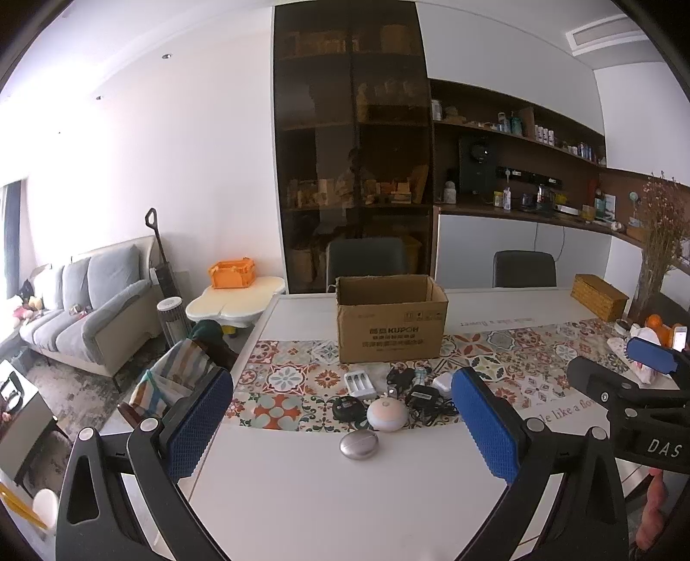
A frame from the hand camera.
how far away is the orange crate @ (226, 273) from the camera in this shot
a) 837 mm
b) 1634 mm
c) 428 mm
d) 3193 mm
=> b)
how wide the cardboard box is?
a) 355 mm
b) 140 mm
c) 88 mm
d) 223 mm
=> d)
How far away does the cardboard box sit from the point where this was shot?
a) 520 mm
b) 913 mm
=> a)
